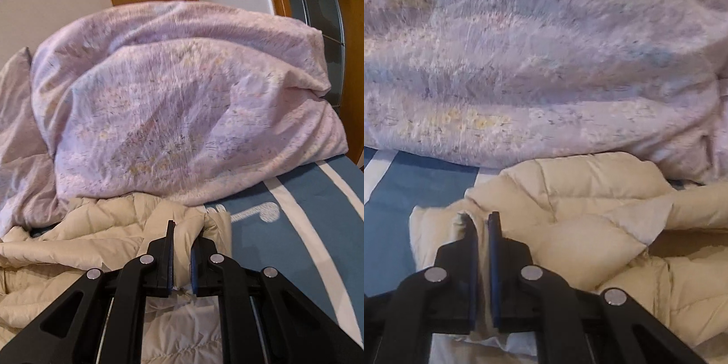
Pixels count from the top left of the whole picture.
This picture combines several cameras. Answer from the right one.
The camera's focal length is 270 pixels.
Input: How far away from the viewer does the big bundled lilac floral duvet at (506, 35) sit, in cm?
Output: 22.9 cm or so.
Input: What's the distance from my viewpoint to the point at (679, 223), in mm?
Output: About 158 mm.
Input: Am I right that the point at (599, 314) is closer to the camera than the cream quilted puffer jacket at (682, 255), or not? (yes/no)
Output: yes
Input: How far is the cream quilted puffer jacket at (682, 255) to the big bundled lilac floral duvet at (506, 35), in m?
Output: Roughly 0.247 m in a straight line.
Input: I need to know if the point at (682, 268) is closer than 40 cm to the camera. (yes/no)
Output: yes
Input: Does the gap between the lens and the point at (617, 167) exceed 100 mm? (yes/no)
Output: yes
